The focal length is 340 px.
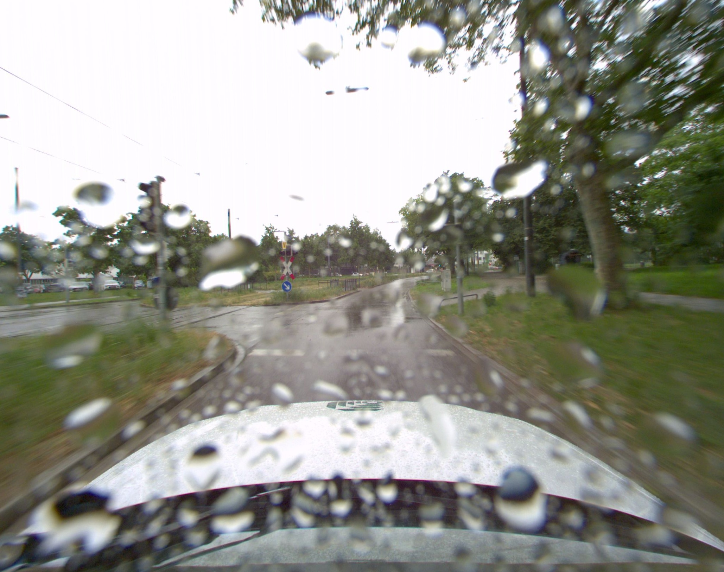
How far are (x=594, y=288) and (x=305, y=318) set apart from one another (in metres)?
13.0

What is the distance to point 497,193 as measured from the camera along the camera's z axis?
38295 millimetres

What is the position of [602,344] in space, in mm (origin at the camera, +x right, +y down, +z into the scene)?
(3773, 901, 5573)

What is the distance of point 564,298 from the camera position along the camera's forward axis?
1017 centimetres

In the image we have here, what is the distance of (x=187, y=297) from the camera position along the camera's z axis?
21378 mm

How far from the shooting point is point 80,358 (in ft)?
15.2

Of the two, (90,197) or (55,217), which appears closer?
(55,217)

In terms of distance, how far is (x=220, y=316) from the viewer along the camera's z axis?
12.6 m

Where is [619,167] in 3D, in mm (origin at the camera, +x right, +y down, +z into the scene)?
(5825, -2657, 7849)

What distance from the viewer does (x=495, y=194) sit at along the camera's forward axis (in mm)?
38428

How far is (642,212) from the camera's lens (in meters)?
34.2

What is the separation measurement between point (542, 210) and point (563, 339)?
3031 centimetres

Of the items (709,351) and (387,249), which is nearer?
(709,351)

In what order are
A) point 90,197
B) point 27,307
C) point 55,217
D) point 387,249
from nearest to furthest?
point 27,307 → point 55,217 → point 90,197 → point 387,249

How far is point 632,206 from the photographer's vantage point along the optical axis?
105ft

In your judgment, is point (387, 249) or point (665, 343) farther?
point (387, 249)

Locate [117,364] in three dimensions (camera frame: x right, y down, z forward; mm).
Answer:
(-3355, 1052, 4598)

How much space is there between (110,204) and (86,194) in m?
2.08

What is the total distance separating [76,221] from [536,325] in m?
36.5

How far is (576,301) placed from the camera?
8619 millimetres

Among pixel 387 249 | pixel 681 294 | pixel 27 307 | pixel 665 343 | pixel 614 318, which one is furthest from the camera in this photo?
pixel 387 249

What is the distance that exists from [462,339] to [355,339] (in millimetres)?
2321

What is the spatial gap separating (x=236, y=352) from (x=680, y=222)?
19.2 m
